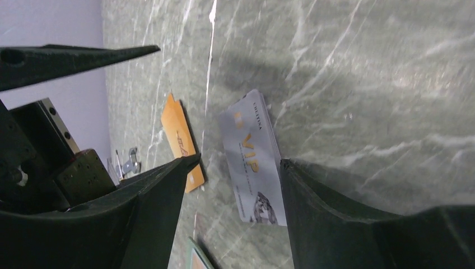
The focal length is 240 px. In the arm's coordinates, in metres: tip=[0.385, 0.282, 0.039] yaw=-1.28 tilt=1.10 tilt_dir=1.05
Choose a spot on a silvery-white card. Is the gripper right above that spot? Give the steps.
Silvery-white card: at (252, 156)
Spot straight below the gripper: (261, 158)
Offset right in the picture: about -0.009 m
Offset up in the picture: about -0.002 m
Picture right, in the arm's axes = (cos(yaw), sin(yaw)) = (cos(-1.28), sin(-1.28)) = (0.287, -0.958)
Picture up, in the arm's axes = (-sin(yaw), cos(yaw)) = (0.958, 0.287)
Move = offset right * picture right + offset up * picture up = -0.009 * (0.287, -0.958) + (-0.002) * (0.958, 0.287) = (-0.004, 0.008) m
Goal = tip + move = (0.385, 0.282) + (-0.004, 0.008) = (0.381, 0.290) m
Length of the move = sqrt((-0.004)^2 + 0.008^2) = 0.009 m
Lined up (within 0.02 m)? 0.009 < 0.02, so yes
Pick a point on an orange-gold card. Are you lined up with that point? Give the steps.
Orange-gold card: at (173, 123)
Spot straight below the gripper: (261, 158)
Offset right in the picture: about -0.151 m
Offset up in the picture: about 0.009 m
Picture right, in the arm's axes = (cos(yaw), sin(yaw)) = (cos(-1.28), sin(-1.28)) = (0.287, -0.958)
Picture up, in the arm's axes = (-sin(yaw), cos(yaw)) = (0.958, 0.287)
Move = offset right * picture right + offset up * picture up = -0.151 * (0.287, -0.958) + 0.009 * (0.958, 0.287) = (-0.035, 0.147) m
Goal = tip + move = (0.385, 0.282) + (-0.035, 0.147) = (0.350, 0.429) m
Length of the move = sqrt((-0.035)^2 + 0.147^2) = 0.151 m
Lined up (within 0.02 m)? 0.151 >= 0.02, so no
